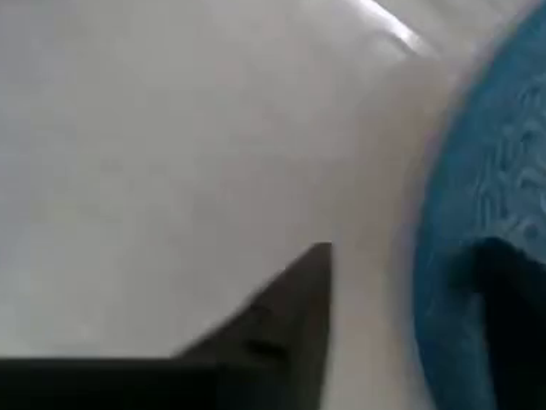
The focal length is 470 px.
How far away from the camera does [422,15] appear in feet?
0.406

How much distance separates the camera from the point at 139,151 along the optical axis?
0.150 meters

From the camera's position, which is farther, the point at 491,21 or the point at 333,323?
the point at 333,323

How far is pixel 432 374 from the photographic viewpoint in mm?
135

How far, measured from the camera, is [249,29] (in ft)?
0.445

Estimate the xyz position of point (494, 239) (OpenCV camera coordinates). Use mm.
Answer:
(53, 8, 106)

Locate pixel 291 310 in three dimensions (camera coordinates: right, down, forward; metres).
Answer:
(0.003, 0.016, 0.072)

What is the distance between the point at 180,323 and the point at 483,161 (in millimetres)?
106

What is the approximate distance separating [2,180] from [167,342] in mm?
75

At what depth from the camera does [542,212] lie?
102mm

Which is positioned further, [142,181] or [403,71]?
[142,181]

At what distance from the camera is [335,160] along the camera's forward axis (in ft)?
0.447

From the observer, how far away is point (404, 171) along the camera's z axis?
0.132 meters

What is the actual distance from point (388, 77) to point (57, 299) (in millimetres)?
129

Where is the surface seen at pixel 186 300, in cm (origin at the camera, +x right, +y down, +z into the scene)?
(-2.7, 3.0, 15.6)

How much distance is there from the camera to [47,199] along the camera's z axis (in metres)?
0.161

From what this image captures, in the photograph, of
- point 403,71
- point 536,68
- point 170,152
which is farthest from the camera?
point 170,152

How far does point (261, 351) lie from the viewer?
2.40 inches

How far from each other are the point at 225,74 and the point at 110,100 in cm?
3.7

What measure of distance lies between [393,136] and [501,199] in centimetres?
3.7

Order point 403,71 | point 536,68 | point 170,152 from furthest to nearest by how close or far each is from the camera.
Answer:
1. point 170,152
2. point 403,71
3. point 536,68

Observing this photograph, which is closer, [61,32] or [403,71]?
[403,71]

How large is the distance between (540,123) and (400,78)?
0.041 meters
